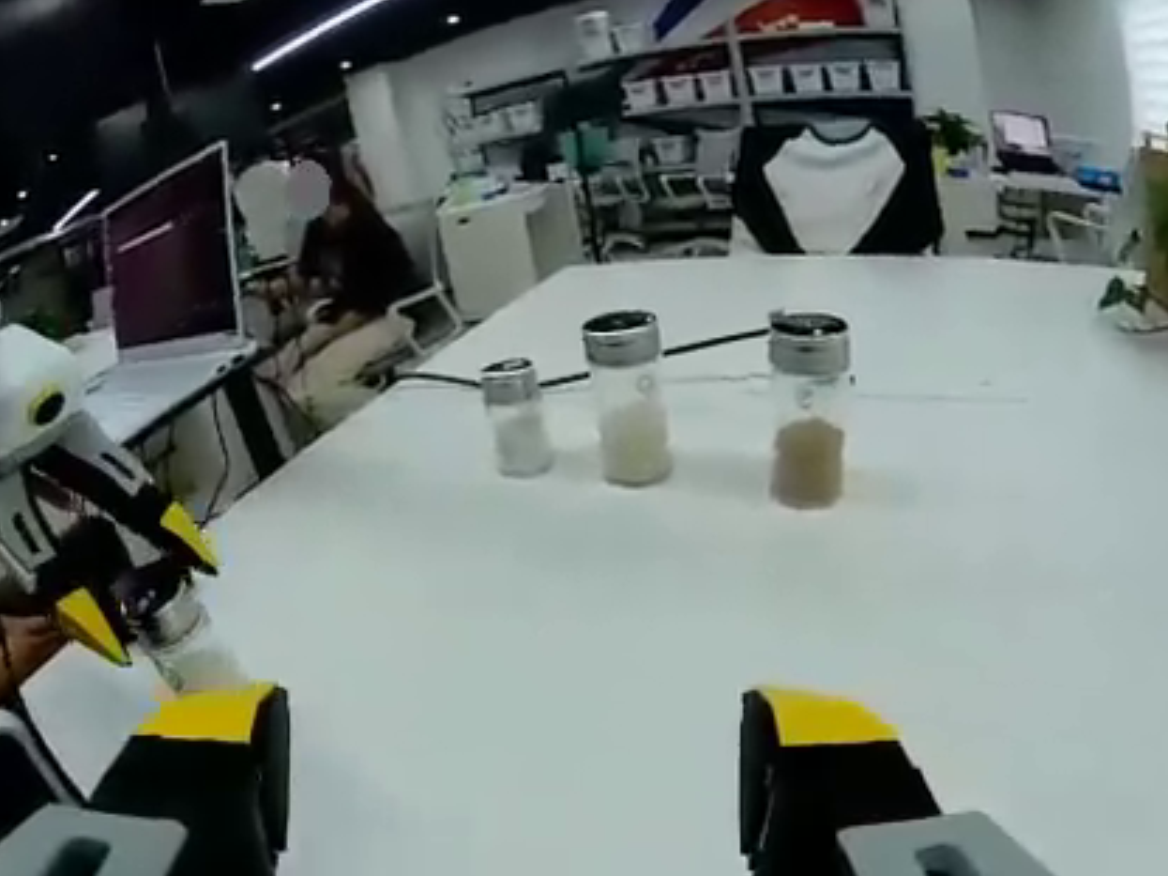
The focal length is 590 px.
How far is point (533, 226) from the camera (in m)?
3.789
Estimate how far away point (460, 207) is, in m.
3.539
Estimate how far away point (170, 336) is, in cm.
68.5
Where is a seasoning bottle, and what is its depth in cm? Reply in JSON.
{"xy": [623, 345], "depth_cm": 40.1}
